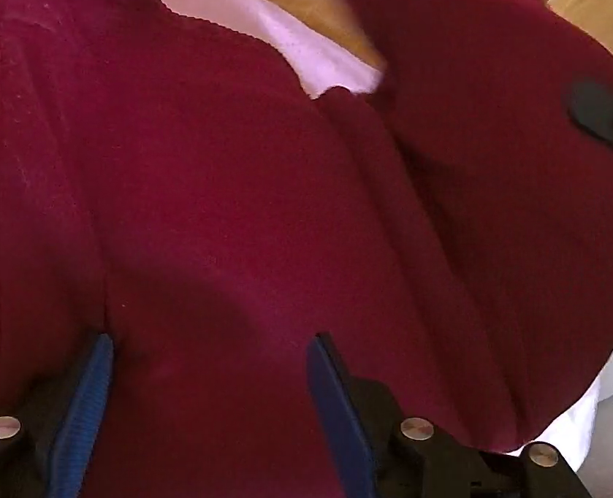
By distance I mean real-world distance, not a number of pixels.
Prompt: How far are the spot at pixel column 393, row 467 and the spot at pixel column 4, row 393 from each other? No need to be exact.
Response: Approximately 0.09 meters

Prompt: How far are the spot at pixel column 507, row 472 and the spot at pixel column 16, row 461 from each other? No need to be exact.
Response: Approximately 0.09 meters

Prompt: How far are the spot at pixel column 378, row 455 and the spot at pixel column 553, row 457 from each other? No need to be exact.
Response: Approximately 0.04 meters

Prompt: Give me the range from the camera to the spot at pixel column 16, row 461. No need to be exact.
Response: Approximately 0.06 meters

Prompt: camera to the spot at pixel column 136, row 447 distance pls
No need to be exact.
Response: Approximately 0.12 meters

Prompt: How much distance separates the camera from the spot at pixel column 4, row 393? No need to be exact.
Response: Approximately 0.09 meters

